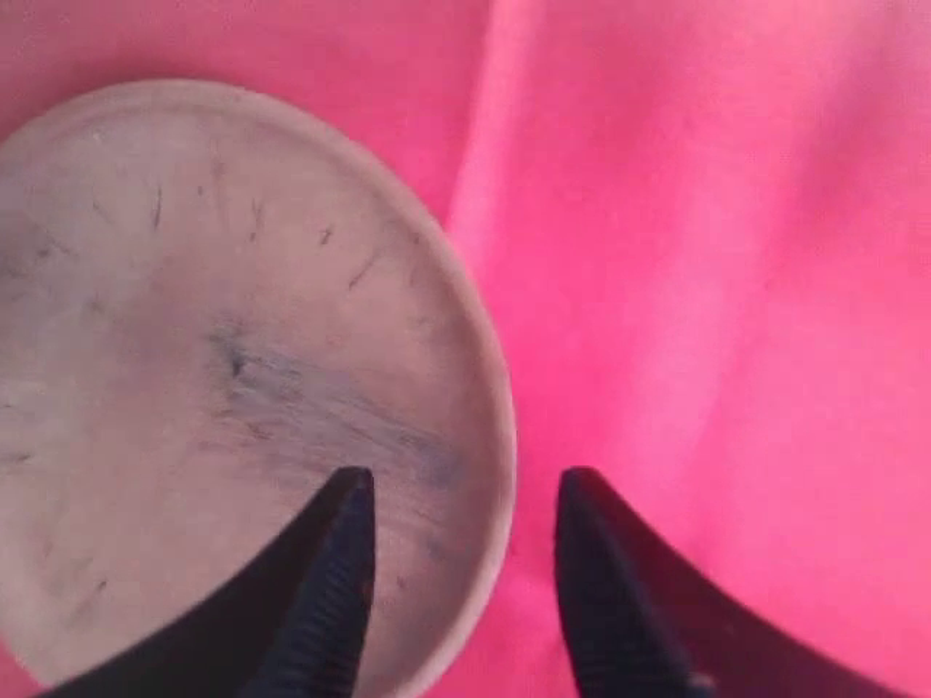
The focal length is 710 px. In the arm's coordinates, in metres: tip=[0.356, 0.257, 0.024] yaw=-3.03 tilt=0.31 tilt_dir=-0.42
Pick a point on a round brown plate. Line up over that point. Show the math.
Round brown plate: at (240, 316)
Where the gripper would land: (506, 455)
Offset right in the image ~ -0.062 m
Offset up in the image ~ 0.024 m
Image right, in the arm's axes = (cos(yaw), sin(yaw)) = (cos(-3.03), sin(-3.03)) = (-0.994, -0.111)
Image up, in the arm's axes = (-sin(yaw), cos(yaw)) = (0.111, -0.994)
Move = offset right * image right + offset up * image up = -0.062 * (-0.994, -0.111) + 0.024 * (0.111, -0.994) = (0.064, -0.017) m
Target = tip + move = (0.356, 0.257) + (0.064, -0.017) = (0.420, 0.240) m
Length of the move = sqrt(0.064**2 + (-0.017)**2) = 0.066 m
Lined up before moving (within 0.02 m)? 0.066 >= 0.02, so no
